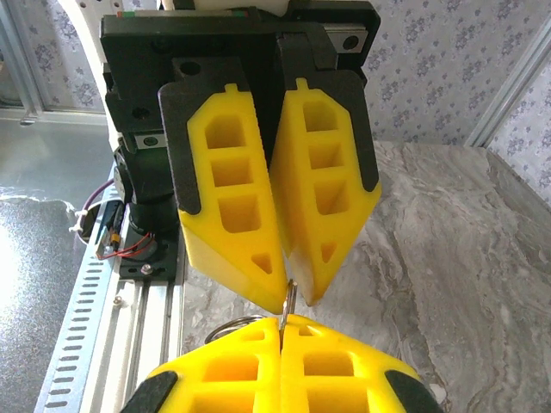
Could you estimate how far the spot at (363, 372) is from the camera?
0.064 m
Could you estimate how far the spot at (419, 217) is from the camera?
0.601 m
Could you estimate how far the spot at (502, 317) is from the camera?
0.474 m
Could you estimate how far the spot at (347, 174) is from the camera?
0.100 m
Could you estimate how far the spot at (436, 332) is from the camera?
0.439 m
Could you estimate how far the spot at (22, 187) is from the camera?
0.504 m
